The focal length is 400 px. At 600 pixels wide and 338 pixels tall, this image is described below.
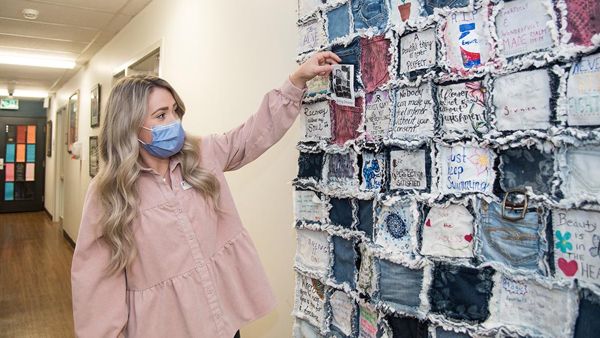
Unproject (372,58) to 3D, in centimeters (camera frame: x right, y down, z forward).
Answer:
(19, -29, 106)

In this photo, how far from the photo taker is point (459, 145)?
87 centimetres

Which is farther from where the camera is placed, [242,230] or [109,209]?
[242,230]

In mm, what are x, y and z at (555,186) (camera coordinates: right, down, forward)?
(466, 32, 733)

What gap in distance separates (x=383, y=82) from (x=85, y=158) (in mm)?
4759

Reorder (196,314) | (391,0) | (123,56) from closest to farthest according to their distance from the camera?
(391,0) → (196,314) → (123,56)

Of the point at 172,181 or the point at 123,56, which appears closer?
the point at 172,181

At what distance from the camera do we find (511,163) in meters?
0.79

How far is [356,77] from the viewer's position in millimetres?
1109

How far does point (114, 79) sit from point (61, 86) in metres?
3.90

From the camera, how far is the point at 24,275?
4.17 meters

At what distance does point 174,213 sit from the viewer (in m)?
1.22

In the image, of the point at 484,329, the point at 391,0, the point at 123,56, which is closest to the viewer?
the point at 484,329

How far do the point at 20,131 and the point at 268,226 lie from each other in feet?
29.7

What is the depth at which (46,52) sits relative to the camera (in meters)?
4.71

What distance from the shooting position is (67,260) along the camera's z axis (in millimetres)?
4836

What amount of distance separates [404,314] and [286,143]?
876mm

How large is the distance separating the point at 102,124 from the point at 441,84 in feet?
3.30

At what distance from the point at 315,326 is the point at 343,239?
309mm

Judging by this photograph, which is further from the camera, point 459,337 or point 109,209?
point 109,209

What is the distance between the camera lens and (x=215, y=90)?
2.19 m

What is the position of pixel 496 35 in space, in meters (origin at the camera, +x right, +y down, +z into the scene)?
(0.39, -0.27, 0.80)

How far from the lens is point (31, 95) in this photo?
8.13 m
